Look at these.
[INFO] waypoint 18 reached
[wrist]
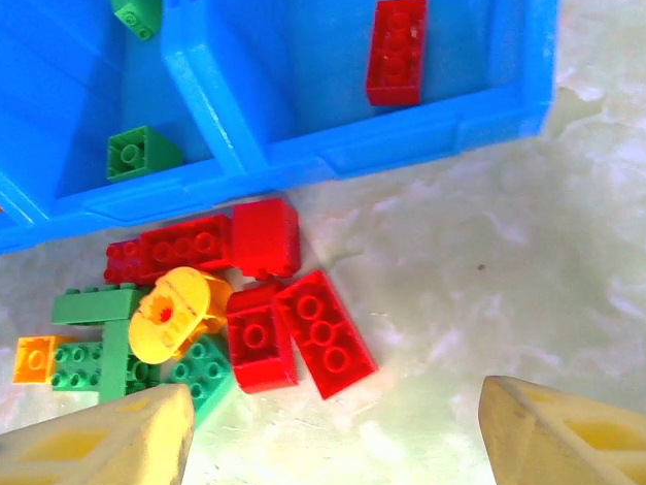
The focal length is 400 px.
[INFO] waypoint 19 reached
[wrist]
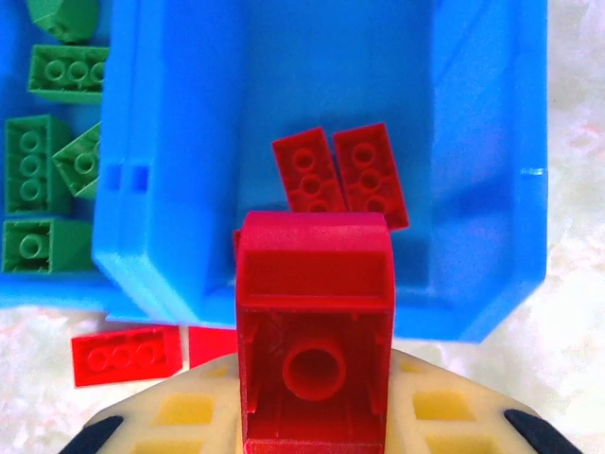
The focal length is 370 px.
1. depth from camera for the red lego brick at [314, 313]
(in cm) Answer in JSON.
{"answer_cm": 6.7}
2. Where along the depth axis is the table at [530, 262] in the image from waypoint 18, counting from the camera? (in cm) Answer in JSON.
{"answer_cm": 21.6}
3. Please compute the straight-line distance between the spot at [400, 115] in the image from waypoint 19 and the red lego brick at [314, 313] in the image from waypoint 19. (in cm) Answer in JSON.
{"answer_cm": 20.4}
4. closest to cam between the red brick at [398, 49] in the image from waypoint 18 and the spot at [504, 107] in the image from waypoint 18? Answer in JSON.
{"answer": "spot at [504, 107] in the image from waypoint 18"}
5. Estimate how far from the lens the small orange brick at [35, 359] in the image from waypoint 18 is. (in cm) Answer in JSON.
{"answer_cm": 28.2}
